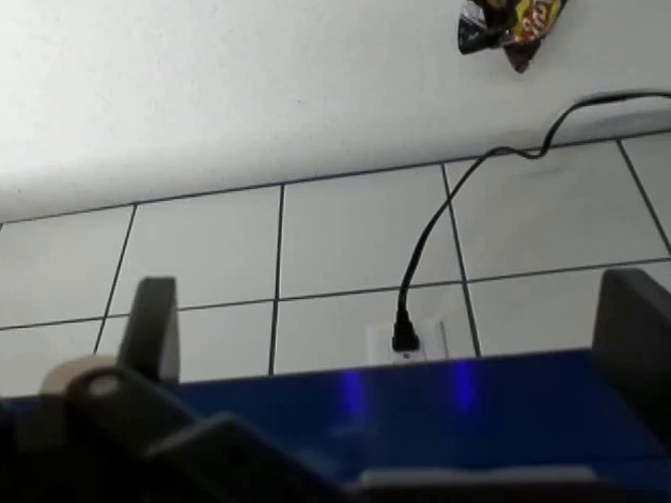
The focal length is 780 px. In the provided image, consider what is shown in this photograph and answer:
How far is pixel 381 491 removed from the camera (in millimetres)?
101

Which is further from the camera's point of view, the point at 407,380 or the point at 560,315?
the point at 560,315

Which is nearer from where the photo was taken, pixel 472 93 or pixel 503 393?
pixel 503 393

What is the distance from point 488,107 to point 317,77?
0.205 meters

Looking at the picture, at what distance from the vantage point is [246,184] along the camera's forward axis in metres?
1.025

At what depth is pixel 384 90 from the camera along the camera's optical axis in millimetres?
929

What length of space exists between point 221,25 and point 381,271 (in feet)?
1.082

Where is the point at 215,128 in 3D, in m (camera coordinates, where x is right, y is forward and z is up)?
(-0.151, 0.963, 0.154)

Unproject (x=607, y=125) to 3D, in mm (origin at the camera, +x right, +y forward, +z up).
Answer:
(319, 973, 151)

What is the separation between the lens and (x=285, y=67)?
906mm

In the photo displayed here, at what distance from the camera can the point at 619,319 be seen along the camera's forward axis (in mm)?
161

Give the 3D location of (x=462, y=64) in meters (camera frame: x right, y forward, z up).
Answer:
(0.141, 0.908, 0.213)

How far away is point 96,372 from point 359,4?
79.7cm

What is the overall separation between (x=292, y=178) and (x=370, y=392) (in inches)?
27.18

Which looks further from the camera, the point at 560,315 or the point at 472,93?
the point at 472,93

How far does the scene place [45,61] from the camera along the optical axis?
2.936 feet

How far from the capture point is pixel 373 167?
100.8 centimetres

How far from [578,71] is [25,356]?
703 millimetres

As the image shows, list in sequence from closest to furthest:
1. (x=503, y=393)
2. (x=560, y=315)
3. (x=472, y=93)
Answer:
1. (x=503, y=393)
2. (x=560, y=315)
3. (x=472, y=93)

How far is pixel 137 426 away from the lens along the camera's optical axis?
0.343 feet

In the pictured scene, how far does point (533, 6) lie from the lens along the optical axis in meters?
0.848

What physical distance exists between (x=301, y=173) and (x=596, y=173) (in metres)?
0.349

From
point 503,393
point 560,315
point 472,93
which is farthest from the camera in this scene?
point 472,93
